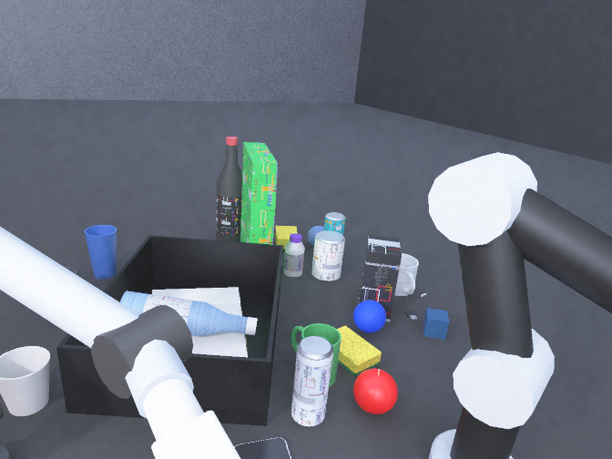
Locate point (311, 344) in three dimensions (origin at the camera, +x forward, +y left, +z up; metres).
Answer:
(0.653, -0.008, -0.169)

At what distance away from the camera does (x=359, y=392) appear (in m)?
0.700

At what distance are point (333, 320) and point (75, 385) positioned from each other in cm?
50.3

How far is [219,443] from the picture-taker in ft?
1.037

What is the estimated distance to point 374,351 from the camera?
32.26 inches

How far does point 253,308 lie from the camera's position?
96.6cm

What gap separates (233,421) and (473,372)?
1.182 ft

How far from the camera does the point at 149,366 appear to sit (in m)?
0.388

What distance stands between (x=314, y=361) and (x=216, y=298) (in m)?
0.340

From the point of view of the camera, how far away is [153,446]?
1.049 feet

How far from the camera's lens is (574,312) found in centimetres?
107.2

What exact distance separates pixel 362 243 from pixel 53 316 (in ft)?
3.326

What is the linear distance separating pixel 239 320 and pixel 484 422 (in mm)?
417

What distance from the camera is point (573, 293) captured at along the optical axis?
116.3 centimetres

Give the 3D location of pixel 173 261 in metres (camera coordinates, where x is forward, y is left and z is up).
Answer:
(1.008, 0.301, -0.074)

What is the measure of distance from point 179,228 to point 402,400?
2.793 feet

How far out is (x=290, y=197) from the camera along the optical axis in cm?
170.1

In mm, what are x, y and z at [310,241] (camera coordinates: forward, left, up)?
(1269, -11, -35)
